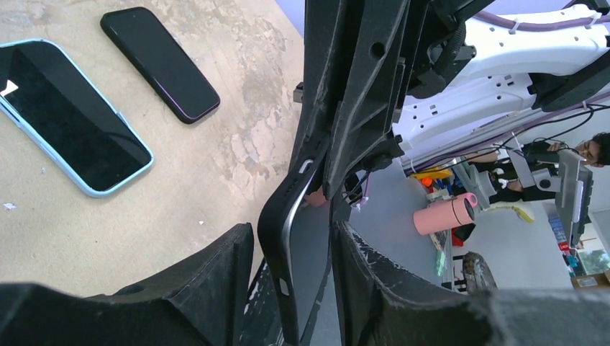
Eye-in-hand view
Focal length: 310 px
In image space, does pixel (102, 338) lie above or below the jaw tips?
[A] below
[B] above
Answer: [A]
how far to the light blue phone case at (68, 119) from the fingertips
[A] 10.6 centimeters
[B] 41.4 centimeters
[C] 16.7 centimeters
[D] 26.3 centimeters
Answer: [D]
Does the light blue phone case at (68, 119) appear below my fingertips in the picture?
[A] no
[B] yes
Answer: [A]
